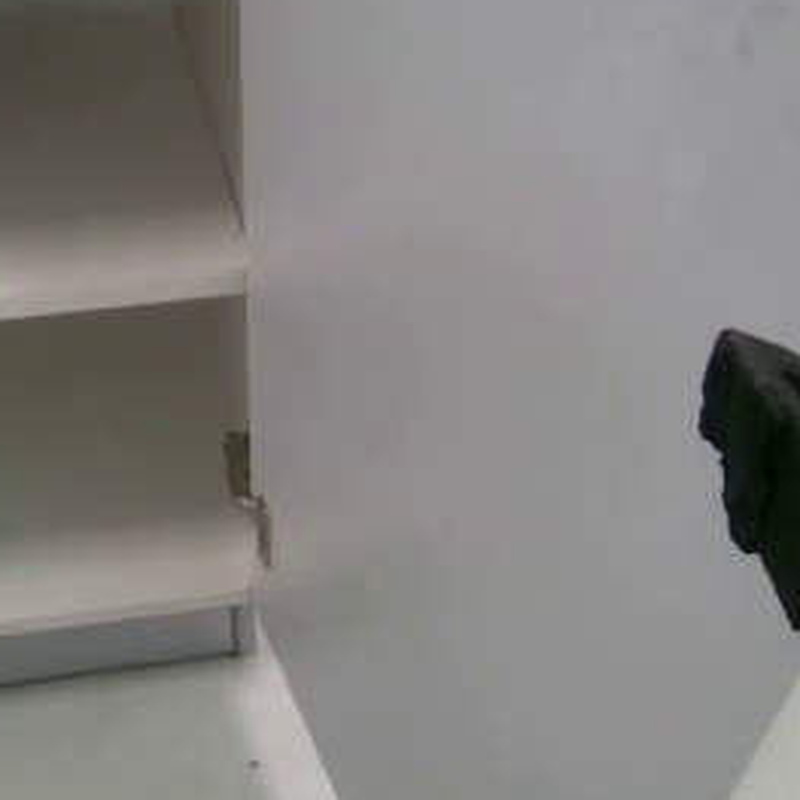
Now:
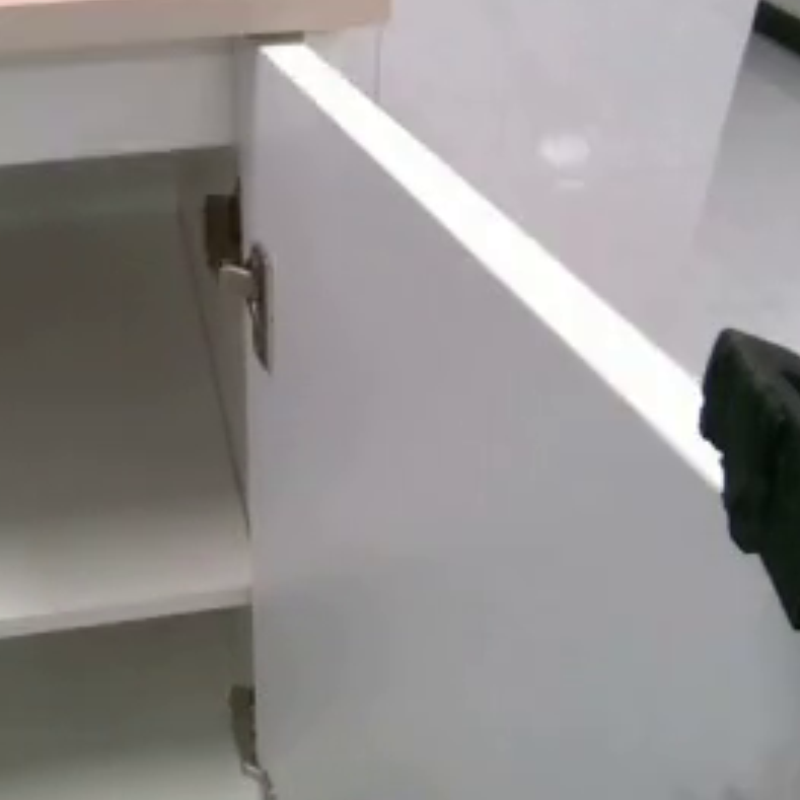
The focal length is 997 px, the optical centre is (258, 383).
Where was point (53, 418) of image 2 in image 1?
[35, 134]
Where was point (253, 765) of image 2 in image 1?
[248, 498]
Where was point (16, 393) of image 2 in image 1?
out of view
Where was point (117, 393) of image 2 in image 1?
[101, 114]
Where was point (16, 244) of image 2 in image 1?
[0, 8]
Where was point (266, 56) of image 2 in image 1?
out of view
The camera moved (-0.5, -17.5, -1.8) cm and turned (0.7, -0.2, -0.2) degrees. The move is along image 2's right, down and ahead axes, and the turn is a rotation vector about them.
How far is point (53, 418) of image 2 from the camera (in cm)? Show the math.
Same point in image 1: (35, 134)
Lens distortion: small
With the camera's turn undone = (35, 134) rotated by (-0.7, 0.2, 0.2) degrees = (40, 146)
Parallax in y = 146 - 418 = -272 px
Pixels from centre = 146 - 383 = -237 px
Depth = (focal length × move down - pixels from centre × move ahead) / parallax = (997 × (-17.5) - (-237) × (-1.8)) / (-272) = (-17447.5 - 426.6) / (-272) = -17874.1 / (-272) = 65.7 cm
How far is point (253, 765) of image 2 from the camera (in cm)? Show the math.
Same point in image 1: (248, 498)
Lens distortion: small
With the camera's turn undone = (248, 498) rotated by (-0.7, 0.2, 0.2) degrees = (251, 510)
Parallax in y = 510 - 765 = -255 px
Pixels from centre = 510 - 383 = 127 px
Depth = (focal length × move down - pixels from centre × move ahead) / parallax = (997 × (-17.5) - 127 × (-1.8)) / (-255) = (-17447.5 - (-228.6)) / (-255) = -17218.9 / (-255) = 67.5 cm
